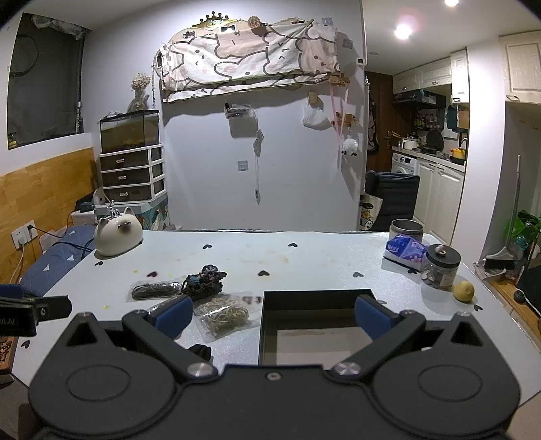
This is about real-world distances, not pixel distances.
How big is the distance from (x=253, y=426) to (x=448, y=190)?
249.0 cm

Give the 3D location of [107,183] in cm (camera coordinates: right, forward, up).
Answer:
(-94.4, 115.5, 28.4)

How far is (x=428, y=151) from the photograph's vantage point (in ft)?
8.107

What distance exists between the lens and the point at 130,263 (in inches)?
25.34

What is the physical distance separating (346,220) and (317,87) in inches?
30.73

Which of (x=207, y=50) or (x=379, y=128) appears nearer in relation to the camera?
(x=207, y=50)

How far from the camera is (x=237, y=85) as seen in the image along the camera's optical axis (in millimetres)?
1130

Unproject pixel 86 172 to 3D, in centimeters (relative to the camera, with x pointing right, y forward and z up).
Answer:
(-122.3, 125.0, 40.0)

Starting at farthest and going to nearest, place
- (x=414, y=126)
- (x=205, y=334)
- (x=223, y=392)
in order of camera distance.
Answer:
(x=414, y=126)
(x=205, y=334)
(x=223, y=392)

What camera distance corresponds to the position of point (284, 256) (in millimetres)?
695

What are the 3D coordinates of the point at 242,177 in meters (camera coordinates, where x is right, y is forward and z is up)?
(-0.190, 1.380, 0.323)

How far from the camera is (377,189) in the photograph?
1.424 m

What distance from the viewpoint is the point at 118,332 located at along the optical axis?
7.3 centimetres

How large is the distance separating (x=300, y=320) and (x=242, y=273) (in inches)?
8.54

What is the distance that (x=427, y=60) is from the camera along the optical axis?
180.7 cm

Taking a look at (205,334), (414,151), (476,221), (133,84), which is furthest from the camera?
(414,151)

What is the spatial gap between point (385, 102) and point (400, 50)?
4.058ft

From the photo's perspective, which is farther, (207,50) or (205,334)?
(207,50)

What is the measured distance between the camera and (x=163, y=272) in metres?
0.609

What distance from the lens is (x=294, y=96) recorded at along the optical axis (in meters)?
1.182

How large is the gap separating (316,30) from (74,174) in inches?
63.35

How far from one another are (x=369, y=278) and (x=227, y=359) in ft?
1.291

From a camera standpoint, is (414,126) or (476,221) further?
(414,126)
